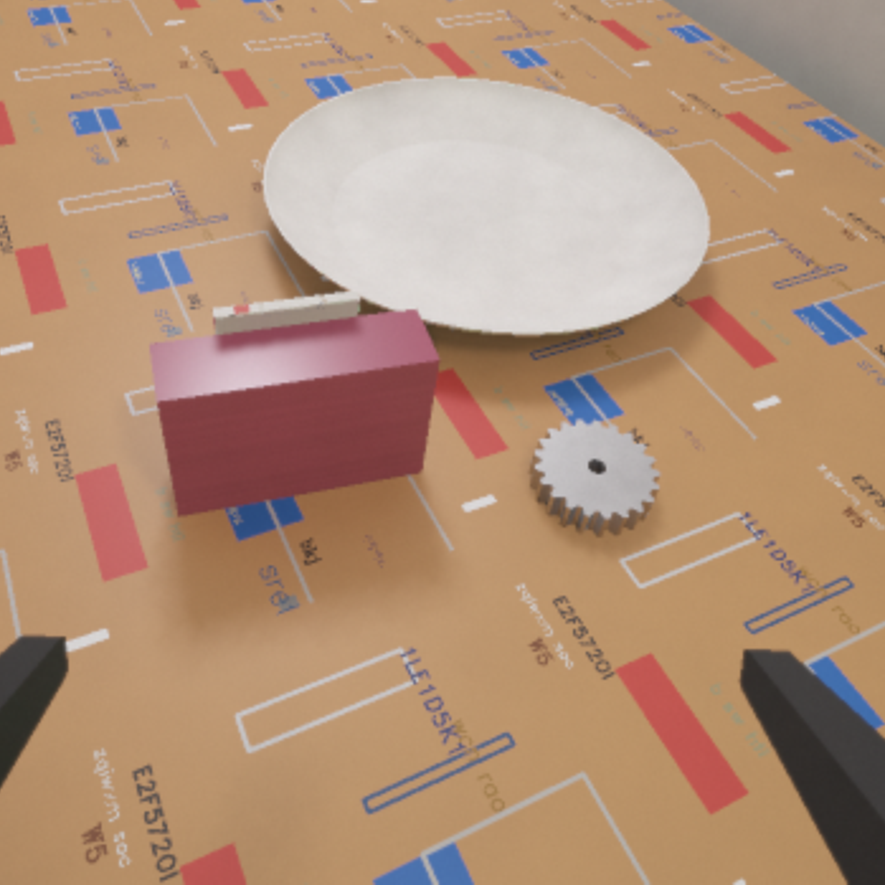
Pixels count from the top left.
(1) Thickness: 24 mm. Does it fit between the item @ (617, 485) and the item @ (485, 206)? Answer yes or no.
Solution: Yes.
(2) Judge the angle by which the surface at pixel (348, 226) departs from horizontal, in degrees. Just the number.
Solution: 1
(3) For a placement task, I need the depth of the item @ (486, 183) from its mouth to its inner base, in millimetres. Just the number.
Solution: 24
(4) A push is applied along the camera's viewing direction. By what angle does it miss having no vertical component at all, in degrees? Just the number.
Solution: 49
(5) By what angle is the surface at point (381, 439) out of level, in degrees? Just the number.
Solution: 90
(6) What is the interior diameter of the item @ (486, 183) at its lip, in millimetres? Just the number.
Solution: 252
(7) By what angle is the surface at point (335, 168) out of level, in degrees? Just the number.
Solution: 24
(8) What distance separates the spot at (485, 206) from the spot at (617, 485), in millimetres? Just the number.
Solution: 221
